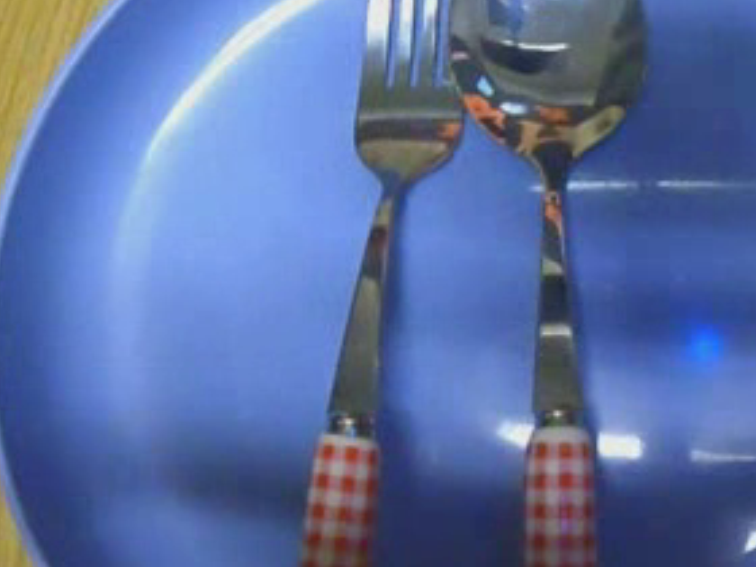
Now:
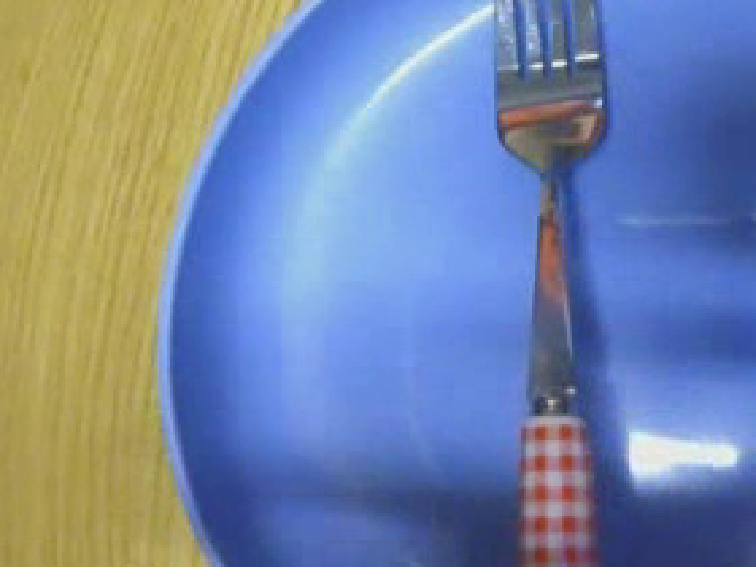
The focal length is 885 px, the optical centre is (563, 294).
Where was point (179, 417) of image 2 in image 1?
[1, 379]
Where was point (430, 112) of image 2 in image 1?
[276, 72]
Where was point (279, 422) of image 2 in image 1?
[105, 395]
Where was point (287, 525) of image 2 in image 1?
[111, 503]
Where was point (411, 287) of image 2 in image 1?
[244, 256]
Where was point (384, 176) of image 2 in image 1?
[224, 138]
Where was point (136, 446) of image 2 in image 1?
out of view
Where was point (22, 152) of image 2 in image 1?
out of view
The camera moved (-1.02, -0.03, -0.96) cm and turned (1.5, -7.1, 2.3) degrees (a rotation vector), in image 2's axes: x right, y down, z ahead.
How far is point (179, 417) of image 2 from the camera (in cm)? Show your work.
Match in image 1: (1, 379)
Lens distortion: too large to triangulate
Depth by eye: about 16.2 cm
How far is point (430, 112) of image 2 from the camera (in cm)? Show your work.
Match in image 1: (276, 72)
Lens distortion: too large to triangulate
Depth by eye: about 18.1 cm
